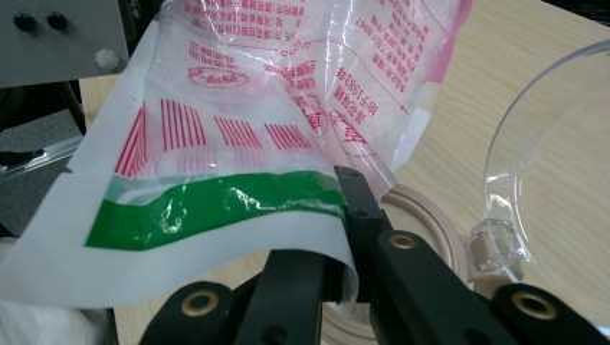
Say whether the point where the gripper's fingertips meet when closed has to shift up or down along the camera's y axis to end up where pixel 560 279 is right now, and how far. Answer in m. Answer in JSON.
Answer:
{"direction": "down", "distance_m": 0.064}

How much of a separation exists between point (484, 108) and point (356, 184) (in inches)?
10.96

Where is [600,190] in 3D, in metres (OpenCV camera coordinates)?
(0.236, 0.014, 0.247)

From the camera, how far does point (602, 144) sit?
273 millimetres

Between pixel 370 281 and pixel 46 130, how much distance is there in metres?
1.789

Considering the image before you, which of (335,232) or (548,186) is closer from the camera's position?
(335,232)

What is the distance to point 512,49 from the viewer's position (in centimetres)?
36.4

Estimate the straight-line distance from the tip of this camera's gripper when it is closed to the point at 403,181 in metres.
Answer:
0.172

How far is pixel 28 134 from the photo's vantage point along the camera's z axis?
1.396 metres

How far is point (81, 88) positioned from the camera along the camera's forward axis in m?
0.386

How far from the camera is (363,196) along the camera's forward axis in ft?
0.298

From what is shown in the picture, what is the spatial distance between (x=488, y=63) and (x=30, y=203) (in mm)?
1485

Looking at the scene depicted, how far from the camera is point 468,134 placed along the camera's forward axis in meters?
0.292

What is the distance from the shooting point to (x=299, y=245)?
0.071 metres

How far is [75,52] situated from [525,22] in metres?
0.493

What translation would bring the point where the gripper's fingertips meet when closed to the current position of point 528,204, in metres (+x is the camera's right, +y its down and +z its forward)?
(0.169, 0.017, 0.132)

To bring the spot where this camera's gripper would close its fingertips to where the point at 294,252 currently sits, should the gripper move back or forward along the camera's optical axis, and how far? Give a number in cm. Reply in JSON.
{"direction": "back", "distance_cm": 4.2}

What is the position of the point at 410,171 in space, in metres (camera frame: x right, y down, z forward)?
(0.093, -0.001, 0.272)

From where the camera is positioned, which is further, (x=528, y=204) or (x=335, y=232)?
(x=528, y=204)

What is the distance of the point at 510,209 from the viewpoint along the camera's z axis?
122mm

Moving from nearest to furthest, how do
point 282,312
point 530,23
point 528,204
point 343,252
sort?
point 282,312, point 343,252, point 528,204, point 530,23

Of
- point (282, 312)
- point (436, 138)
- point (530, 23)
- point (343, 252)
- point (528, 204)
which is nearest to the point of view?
point (282, 312)

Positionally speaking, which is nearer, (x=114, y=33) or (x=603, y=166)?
(x=114, y=33)

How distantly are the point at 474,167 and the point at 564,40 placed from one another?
0.241 m

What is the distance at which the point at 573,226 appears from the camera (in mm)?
231

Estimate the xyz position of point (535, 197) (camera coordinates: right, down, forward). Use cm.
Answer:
(18.5, 1.9, 24.7)
